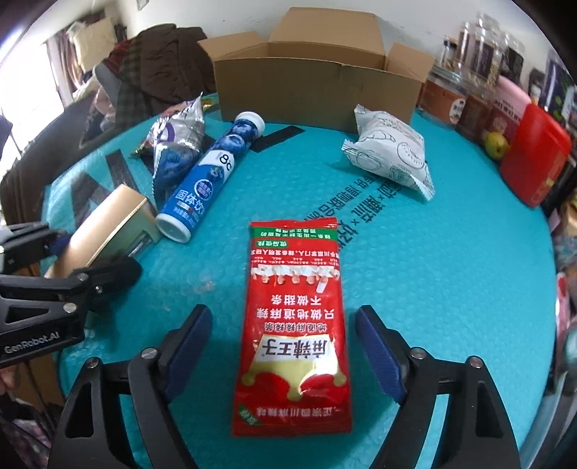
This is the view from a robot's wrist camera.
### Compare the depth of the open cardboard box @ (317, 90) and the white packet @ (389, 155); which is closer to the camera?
I'd say the white packet.

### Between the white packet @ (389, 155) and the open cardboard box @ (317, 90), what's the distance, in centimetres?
Close to 10.9 centimetres.

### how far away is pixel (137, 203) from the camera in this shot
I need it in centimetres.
Somewhere near 12.0 centimetres.

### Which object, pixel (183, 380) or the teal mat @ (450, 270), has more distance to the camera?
The teal mat @ (450, 270) is deeper.

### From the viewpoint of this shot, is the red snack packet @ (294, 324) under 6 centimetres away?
No.

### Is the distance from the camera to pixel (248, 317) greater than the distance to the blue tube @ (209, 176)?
No.

